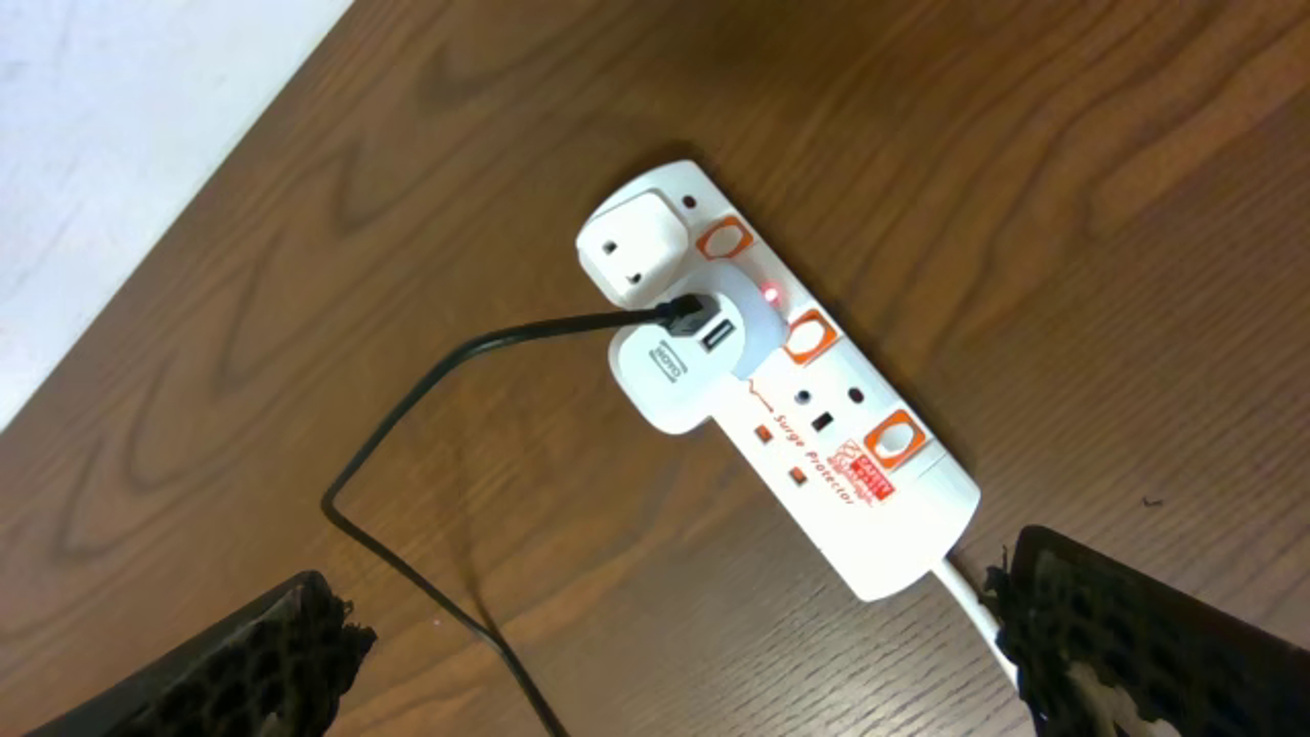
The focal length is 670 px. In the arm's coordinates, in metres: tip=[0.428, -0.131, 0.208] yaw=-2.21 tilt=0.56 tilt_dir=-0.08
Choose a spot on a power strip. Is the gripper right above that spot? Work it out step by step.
Power strip: at (848, 457)
Where the gripper would land: (799, 467)
Error right in the picture ≈ 0.020 m
Error up in the picture ≈ 0.005 m
Picture right, in the arm's axes = (cos(yaw), sin(yaw)) = (cos(-2.21), sin(-2.21)) = (-0.597, -0.803)
Picture up, in the arm's axes = (-sin(yaw), cos(yaw)) = (0.803, -0.597)
Move = error right × picture right + error up × picture up = 0.020 × (-0.597, -0.803) + 0.005 × (0.803, -0.597) = (-0.008, -0.019) m
Target = tip + move = (0.428, -0.131) + (-0.008, -0.019) = (0.420, -0.150) m
Distance to move = √((-0.008)² + (-0.019)²) = 0.021 m
Lined up (within 0.02 m)? 0.021 ≥ 0.02, so no
